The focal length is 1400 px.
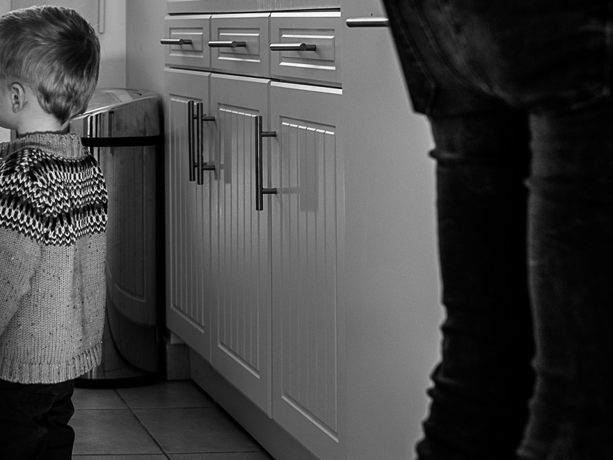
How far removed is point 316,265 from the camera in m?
2.40

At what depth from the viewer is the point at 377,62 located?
2.06 meters

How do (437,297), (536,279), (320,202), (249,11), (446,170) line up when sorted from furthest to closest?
1. (249,11)
2. (320,202)
3. (437,297)
4. (446,170)
5. (536,279)

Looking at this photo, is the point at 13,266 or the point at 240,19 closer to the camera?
the point at 13,266

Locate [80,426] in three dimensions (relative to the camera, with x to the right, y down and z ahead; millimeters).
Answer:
(-492, 426, 3066)

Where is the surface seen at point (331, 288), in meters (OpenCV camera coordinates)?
(0.04, 0.10, 2.33)

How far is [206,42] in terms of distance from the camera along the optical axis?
3.18 metres

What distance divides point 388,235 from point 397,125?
0.16 metres

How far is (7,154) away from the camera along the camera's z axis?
2.11 meters

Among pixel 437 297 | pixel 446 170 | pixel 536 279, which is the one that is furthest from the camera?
pixel 437 297

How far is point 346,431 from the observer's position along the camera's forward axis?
2.24 m

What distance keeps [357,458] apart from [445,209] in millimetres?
1149

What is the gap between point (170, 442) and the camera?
9.71ft

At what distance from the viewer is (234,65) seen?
2.97 metres

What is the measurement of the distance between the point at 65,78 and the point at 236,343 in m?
0.93

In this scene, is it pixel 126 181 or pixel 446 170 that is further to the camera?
pixel 126 181

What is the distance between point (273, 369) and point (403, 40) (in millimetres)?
1673

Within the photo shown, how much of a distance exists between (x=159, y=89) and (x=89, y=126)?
0.98 feet

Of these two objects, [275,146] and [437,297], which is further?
[275,146]

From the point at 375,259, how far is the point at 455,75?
109cm

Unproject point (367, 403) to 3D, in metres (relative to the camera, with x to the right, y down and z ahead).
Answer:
(0.09, 0.26, 2.15)

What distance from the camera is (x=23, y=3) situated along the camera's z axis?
3.95 meters

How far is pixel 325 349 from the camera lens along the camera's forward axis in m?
2.36
